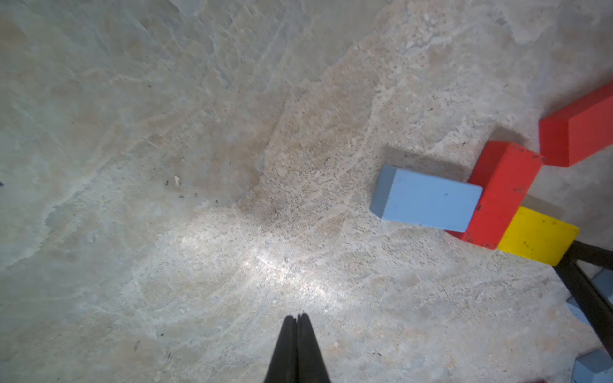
(1) Tell me how far into the scene the spot at (359, 199) sits, measured from the camera. (in cm) Roughly is fine. Just the number.
Solution: 13
(2) Give the depth of the spot at (255, 26) relative to the camera. (in cm) Roughly is fine. Just the number.
Solution: 10
(3) distance from camera to the spot at (230, 106), in cm? Roughly is fine. Just the number.
Solution: 11
(4) How far is the spot at (379, 88) from the spot at (359, 199), in cm? Roughly is fine. Just the number.
Solution: 6
(5) Compute the depth of the spot at (407, 217) in camera coordinates. (in cm) Roughly is fine. Just the number.
Solution: 13
(6) If I'm looking through this camera, how far away is the spot at (65, 323), in cm? Roughly is fine. Just the number.
Solution: 13
